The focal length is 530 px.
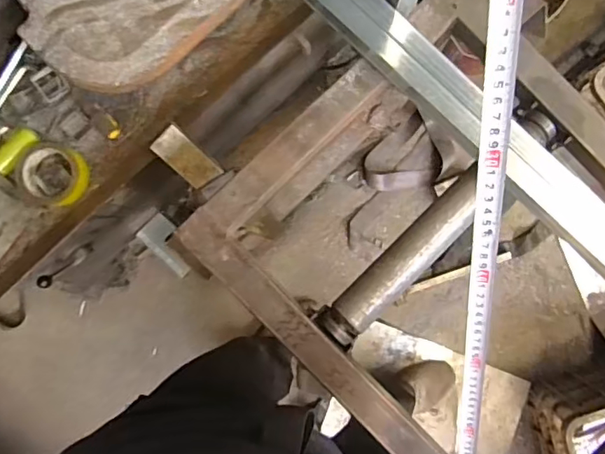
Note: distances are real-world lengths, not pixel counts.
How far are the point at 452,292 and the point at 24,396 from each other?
1110 mm

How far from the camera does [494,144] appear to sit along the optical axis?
317 mm

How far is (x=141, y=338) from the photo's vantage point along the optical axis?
144.9 cm

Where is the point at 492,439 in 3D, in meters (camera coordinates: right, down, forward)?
(0.497, 0.547, 1.341)

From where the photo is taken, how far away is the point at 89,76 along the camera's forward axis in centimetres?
74.6

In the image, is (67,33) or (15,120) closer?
(67,33)

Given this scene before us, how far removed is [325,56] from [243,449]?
3.490 ft

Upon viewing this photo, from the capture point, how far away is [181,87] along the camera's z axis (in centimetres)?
92.7

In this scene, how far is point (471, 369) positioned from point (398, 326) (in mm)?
964

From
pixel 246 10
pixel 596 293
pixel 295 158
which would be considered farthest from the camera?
pixel 596 293

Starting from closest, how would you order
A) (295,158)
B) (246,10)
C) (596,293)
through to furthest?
1. (295,158)
2. (246,10)
3. (596,293)

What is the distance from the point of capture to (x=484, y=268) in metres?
0.38

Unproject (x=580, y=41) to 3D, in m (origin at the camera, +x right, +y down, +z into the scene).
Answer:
(0.748, -0.498, 1.325)

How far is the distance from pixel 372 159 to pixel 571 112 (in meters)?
0.73

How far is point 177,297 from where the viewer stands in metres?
1.45

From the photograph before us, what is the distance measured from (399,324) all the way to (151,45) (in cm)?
94.6

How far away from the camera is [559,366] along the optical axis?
1385 mm

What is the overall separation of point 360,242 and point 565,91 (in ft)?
2.48

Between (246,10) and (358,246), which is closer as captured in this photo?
(246,10)

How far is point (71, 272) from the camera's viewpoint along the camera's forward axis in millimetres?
1391

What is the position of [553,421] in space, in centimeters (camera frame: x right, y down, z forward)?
(58.6, 44.9, 118.3)

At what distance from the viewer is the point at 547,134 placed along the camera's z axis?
717 millimetres
